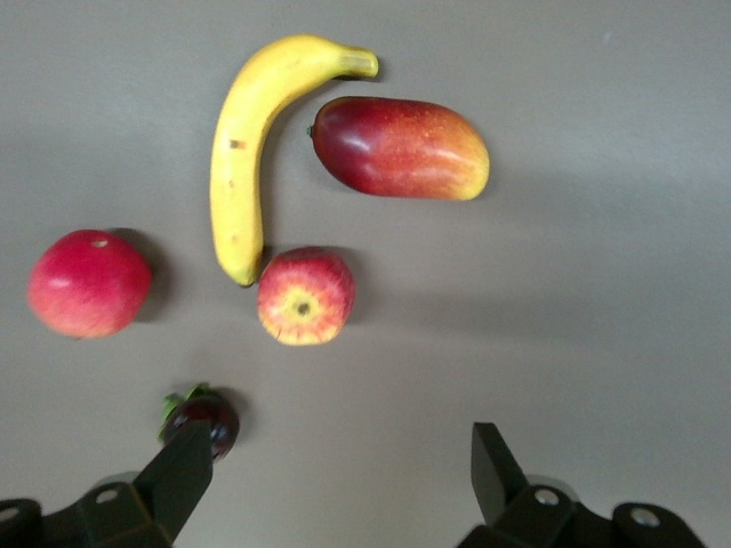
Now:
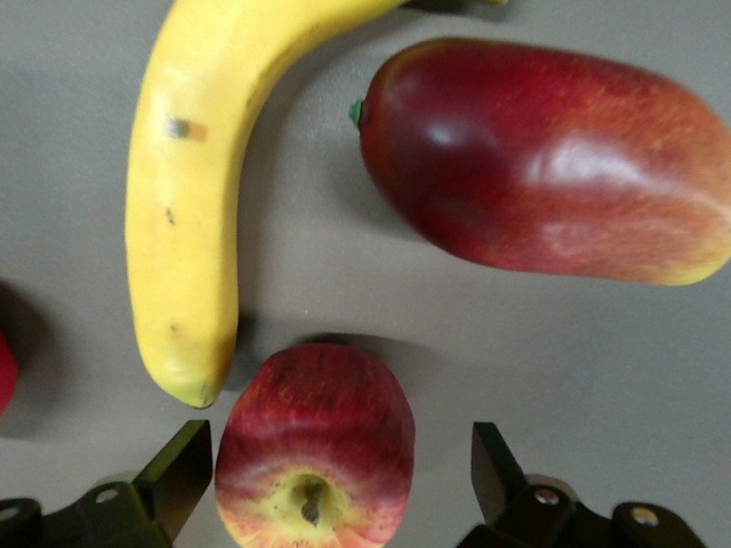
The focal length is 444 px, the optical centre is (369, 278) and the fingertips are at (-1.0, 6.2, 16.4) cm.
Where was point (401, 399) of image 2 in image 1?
[343, 265]
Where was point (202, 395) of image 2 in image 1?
[247, 276]
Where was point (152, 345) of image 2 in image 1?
[223, 248]
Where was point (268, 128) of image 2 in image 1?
[272, 141]
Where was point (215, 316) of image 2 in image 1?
[252, 231]
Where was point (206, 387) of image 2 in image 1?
[249, 271]
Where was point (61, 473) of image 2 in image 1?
[170, 340]
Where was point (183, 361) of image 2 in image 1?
[238, 256]
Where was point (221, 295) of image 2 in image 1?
[254, 221]
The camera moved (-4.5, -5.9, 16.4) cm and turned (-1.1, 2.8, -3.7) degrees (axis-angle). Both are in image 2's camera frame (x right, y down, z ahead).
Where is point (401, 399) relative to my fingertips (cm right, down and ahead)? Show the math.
Match in image 1: (343, 265)
Lens distortion: small
Without the rotation = (343, 265) rotated by (1.1, -2.8, 3.7) degrees = (322, 254)
Parallax in y = 254 - 399 = -145 px
Pixels from centre = 254 - 278 = -24 px
Depth = (focal length · move down - pixels from centre · move ahead) / parallax = (444 · (-5.9) - (-24) · 16.4) / (-145) = (-2619.6 - (-393.6)) / (-145) = -2226 / (-145) = 15.4 cm
Right of the camera = (x - centre x) · depth / focal length = (401 - 369) · 15.4 / 444 = 1.1 cm
Down from the camera = (y - centre y) · depth / focal length = (399 - 278) · 15.4 / 444 = 4.2 cm
From the fingertips = (right, down, depth) - fingertips = (1.1, 4.2, 15.4) - (-1.0, 6.2, 16.4) = (2.1, -2.0, -1.0) cm
Between the fingers? no
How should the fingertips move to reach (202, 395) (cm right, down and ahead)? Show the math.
Match in image 1: (247, 276)
Lens distortion: small
Without the rotation = (247, 276) rotated by (1.1, -2.8, 3.7) degrees = (224, 259)
Parallax in y = 259 - 395 = -136 px
Pixels from centre = 259 - 278 = -19 px
Depth = (focal length · move down - pixels from centre · move ahead) / parallax = (444 · (-5.9) - (-19) · 16.4) / (-136) = (-2619.6 - (-311.6)) / (-136) = -2308 / (-136) = 17.0 cm
Right of the camera = (x - centre x) · depth / focal length = (202 - 369) · 17.0 / 444 = -6.4 cm
Down from the camera = (y - centre y) · depth / focal length = (395 - 278) · 17.0 / 444 = 4.5 cm
From the fingertips = (right, down, depth) - fingertips = (-6.4, 4.5, 17.0) - (-1.0, 6.2, 16.4) = (-5.4, -1.7, 0.6) cm
Between the fingers? no
